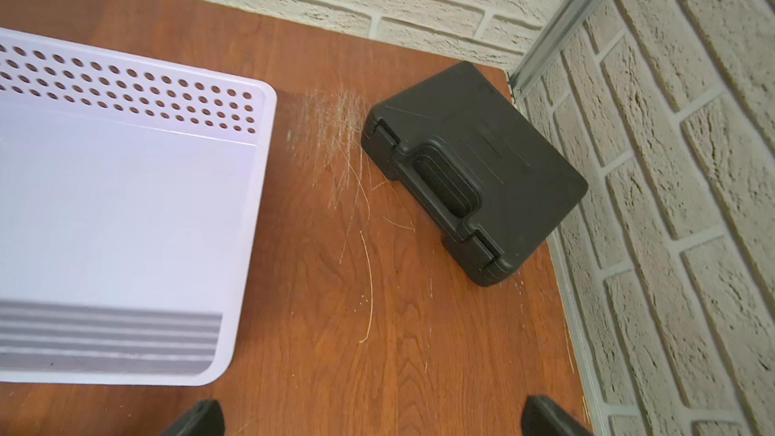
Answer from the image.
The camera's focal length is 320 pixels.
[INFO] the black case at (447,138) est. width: 217 millimeters
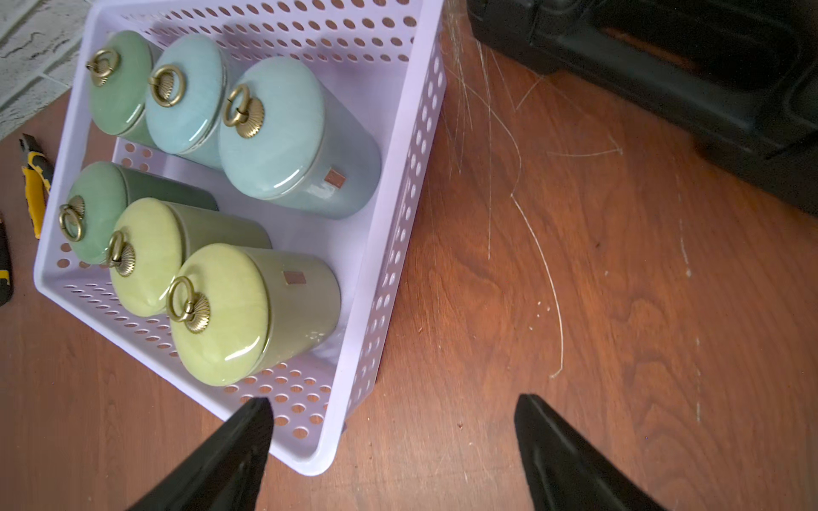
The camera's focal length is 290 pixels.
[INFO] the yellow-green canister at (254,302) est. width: 74 millimeters
